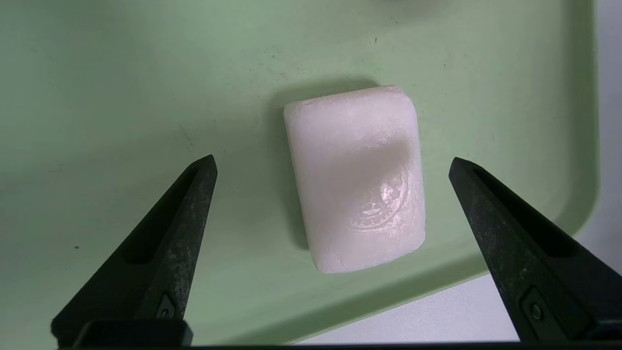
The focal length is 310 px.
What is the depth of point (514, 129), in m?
0.18
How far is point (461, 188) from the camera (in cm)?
11.5
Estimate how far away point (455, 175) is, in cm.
12.0
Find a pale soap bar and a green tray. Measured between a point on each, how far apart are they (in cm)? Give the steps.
Pale soap bar: at (353, 130), depth ≈ 14.0 cm
Green tray: at (149, 84), depth ≈ 14.7 cm
Gap in the image plane ≈ 9.8 cm
Depth gap = 14.7 - 14.0 = 0.7 cm
Distance = sqrt(gap in the image plane^2 + depth gap^2) = sqrt(9.8^2 + 0.7^2) = 9.8 cm
